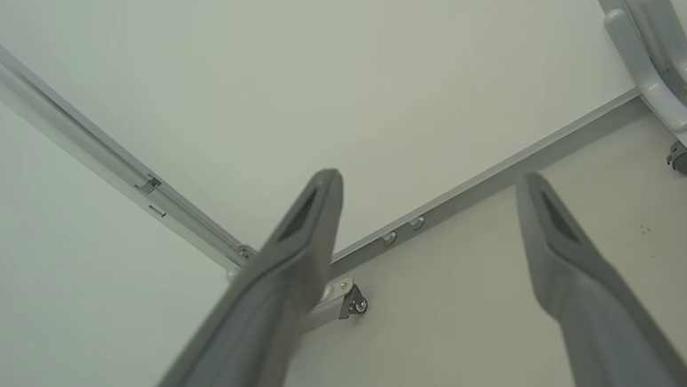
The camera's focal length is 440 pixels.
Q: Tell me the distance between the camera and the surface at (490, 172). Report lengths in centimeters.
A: Approximately 88.9 cm.
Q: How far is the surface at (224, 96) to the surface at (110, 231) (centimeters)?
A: Roughly 32.1 cm in a straight line.
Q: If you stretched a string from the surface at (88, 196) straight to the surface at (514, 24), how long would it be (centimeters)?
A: Close to 83.1 cm.
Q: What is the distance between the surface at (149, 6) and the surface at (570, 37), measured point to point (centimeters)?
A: About 75.0 cm apart.
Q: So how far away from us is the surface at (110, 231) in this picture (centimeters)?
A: I'd say 88.1 cm.
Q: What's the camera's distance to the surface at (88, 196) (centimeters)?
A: The surface at (88, 196) sits about 87.8 cm away.
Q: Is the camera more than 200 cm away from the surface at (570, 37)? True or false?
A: False.
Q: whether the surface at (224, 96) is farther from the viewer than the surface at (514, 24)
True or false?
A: True.
